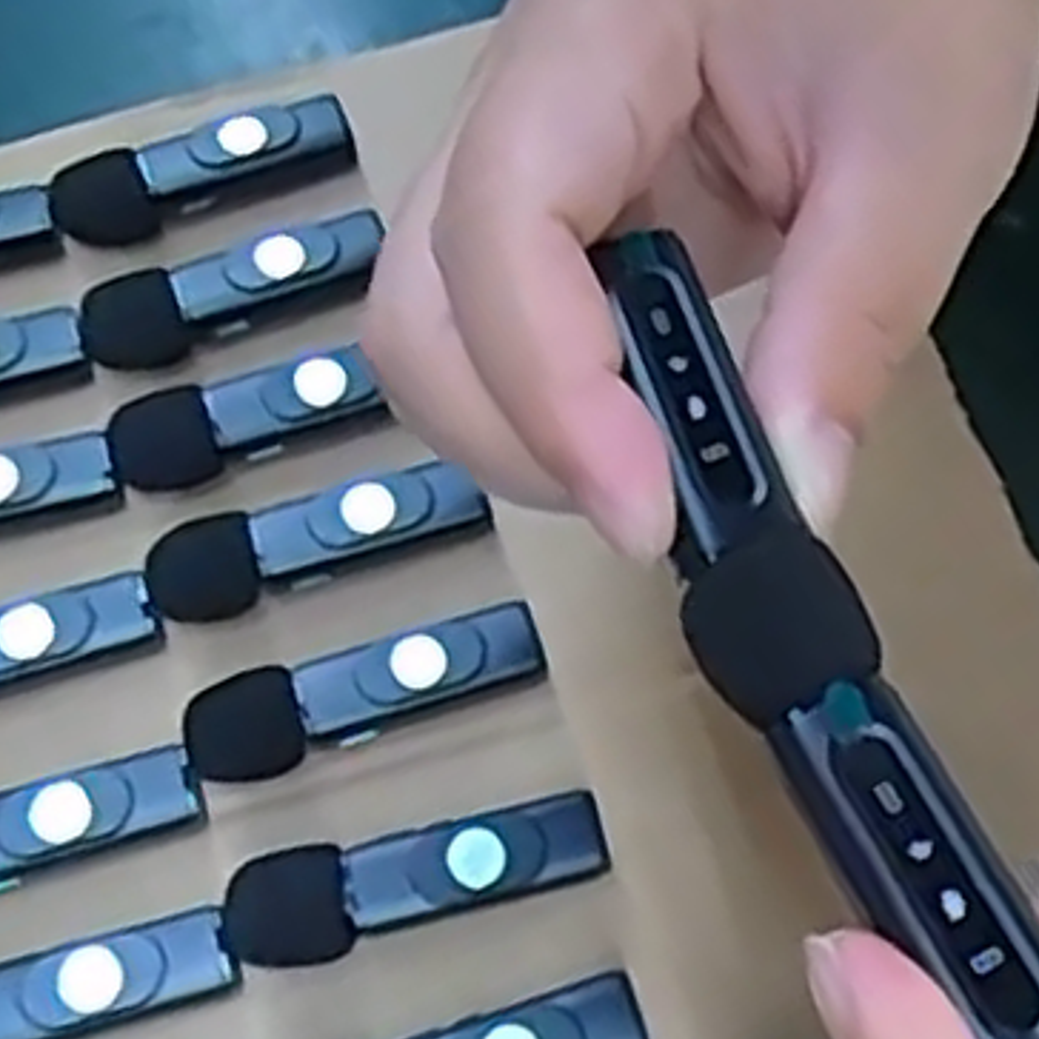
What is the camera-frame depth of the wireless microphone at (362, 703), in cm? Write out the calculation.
Edge pixels: (186, 750), (538, 631)
Actual span across the view ≈ 6.8 cm
Apparent span = √((538 - 186)² + (750 - 631)²) = 372 px
Focal length ≈ 1660 px
Depth = focal length × actual span / apparent span = 1660 × 6.8 / 372 = 30.3 cm
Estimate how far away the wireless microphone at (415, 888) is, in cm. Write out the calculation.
Edge pixels: (222, 922), (607, 846)
Actual span across the view ≈ 6.9 cm
Apparent span = √((607 - 222)² + (922 - 846)²) = 392 px
Depth = focal length × actual span / apparent span = 1660 × 6.9 / 392 = 29.2 cm
